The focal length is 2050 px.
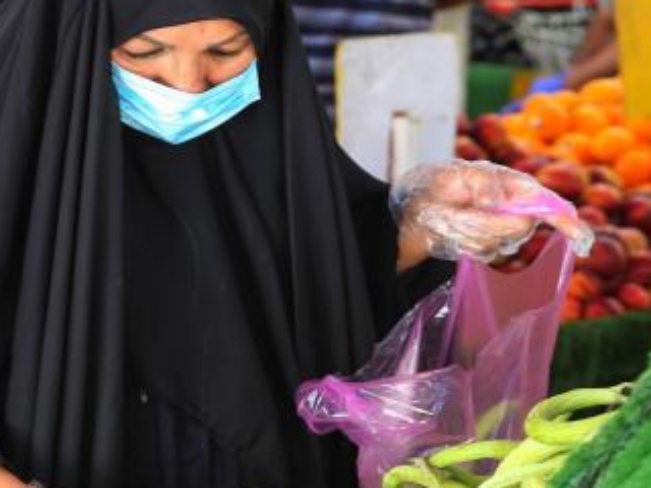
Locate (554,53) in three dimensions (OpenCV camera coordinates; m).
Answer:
(0.92, -0.76, 8.21)

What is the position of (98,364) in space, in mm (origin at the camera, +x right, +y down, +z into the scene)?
(-243, 130, 2193)

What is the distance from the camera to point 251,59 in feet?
7.37

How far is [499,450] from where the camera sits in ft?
6.18

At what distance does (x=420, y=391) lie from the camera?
2.13 metres

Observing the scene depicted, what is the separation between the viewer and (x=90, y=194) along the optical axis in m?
2.15

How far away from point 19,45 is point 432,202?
58cm

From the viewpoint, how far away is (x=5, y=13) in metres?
2.24

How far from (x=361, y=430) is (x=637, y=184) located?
3099mm

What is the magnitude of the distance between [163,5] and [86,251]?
0.27 metres

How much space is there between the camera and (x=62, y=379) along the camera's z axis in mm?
2171

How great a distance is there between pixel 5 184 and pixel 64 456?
297 millimetres

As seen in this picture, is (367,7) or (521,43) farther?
(521,43)

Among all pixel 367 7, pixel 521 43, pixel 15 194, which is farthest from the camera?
pixel 521 43

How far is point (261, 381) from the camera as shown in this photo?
2318 mm

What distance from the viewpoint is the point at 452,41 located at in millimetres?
3682

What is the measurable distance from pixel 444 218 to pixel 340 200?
139 mm

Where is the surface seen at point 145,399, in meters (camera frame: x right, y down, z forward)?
(-0.20, 0.18, 2.30)

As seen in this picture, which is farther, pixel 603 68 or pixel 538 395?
pixel 603 68

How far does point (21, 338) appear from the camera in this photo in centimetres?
218

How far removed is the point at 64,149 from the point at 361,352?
0.48 metres

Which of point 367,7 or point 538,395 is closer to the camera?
point 538,395

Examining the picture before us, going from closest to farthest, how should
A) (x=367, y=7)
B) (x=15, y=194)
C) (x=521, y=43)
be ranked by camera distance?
(x=15, y=194), (x=367, y=7), (x=521, y=43)
